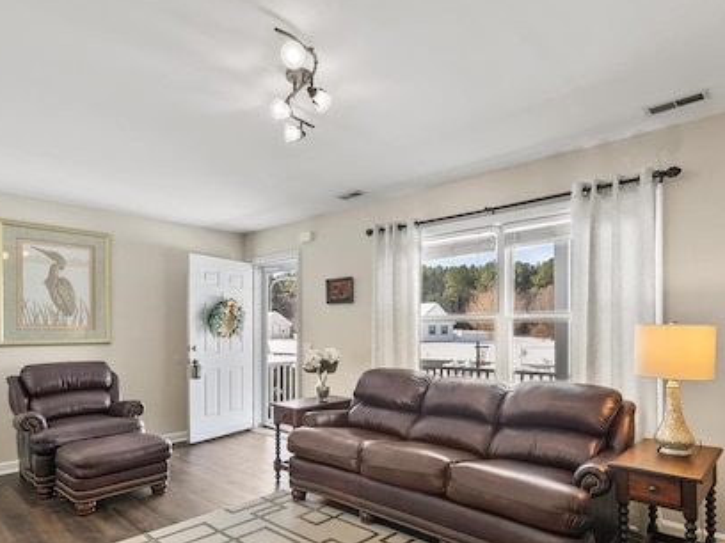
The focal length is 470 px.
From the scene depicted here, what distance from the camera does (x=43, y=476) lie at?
353 cm

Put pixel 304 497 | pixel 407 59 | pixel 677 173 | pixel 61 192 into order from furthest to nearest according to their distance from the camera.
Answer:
pixel 61 192, pixel 304 497, pixel 677 173, pixel 407 59

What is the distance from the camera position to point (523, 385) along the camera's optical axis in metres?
3.17

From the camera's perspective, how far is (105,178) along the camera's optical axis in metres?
4.19

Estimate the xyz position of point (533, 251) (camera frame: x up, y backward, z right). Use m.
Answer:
(0.14, -3.76, 1.36)

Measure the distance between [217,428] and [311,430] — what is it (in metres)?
2.45

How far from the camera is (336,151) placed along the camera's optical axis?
143 inches

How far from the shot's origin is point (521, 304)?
3.78m

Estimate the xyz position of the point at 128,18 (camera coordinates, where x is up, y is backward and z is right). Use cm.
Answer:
(103, -214, -97)

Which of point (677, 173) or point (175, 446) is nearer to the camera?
point (677, 173)

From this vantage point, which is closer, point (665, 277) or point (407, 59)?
point (407, 59)

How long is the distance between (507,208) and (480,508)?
2.31 metres

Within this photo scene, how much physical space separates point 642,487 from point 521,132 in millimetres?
2259

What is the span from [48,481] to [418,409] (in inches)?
116

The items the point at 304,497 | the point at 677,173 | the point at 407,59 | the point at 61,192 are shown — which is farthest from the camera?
the point at 61,192

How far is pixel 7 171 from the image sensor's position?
400 centimetres

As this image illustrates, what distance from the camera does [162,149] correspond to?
3.57m

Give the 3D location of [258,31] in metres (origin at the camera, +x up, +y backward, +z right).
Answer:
(1.02, -2.20, -0.45)

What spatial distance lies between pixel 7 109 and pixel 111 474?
8.14 ft

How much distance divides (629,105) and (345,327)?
317 centimetres

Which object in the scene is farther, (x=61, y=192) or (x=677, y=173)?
(x=61, y=192)

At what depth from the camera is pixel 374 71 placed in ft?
8.33

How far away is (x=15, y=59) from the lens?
2437 mm
